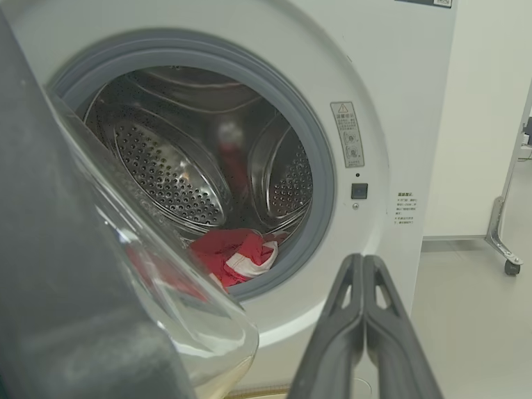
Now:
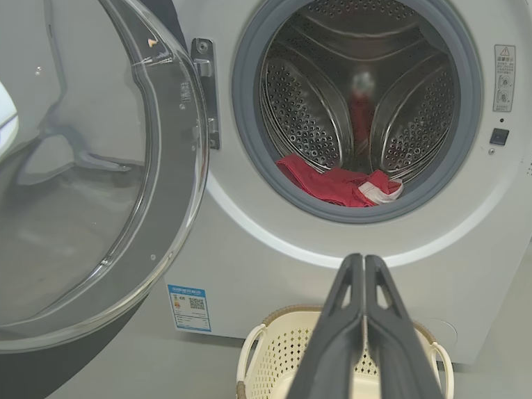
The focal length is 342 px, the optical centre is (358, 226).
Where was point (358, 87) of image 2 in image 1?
[225, 138]
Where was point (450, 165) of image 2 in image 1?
[316, 227]
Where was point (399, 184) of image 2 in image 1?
[272, 248]
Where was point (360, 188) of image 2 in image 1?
[228, 262]
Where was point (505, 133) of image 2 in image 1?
[364, 186]
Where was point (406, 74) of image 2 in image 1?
[273, 119]
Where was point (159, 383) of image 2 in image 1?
out of view
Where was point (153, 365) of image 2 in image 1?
out of view
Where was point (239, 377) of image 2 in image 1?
out of view
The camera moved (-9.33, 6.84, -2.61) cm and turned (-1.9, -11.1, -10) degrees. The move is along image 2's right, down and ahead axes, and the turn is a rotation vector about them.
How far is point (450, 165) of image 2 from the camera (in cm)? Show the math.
Match in image 1: (316, 227)
Lens distortion: small
With the camera's turn undone = (316, 227) rotated by (1.9, 11.1, 10) degrees = (384, 214)
Shift in x = 384 − 450 = -66 px
Pixels from centre = 384 − 358 = 26 px
Depth = (focal length × move right − pixels from centre × move ahead) / shift = (342 × (-9.33) − 26 × (-2.61)) / (-66) = (-3190.86 − (-67.86)) / (-66) = -3123 / (-66) = 47.3 cm
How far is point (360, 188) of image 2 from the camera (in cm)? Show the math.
Match in image 1: (228, 262)
Lens distortion: small
With the camera's turn undone = (228, 262) rotated by (1.9, 11.1, 10) degrees = (296, 233)
Shift in x = 296 − 360 = -64 px
Pixels from centre = 296 − 358 = -62 px
Depth = (focal length × move right − pixels from centre × move ahead) / shift = (342 × (-9.33) − (-62) × (-2.61)) / (-64) = (-3190.86 − 161.82) / (-64) = -3352.68 / (-64) = 52.4 cm
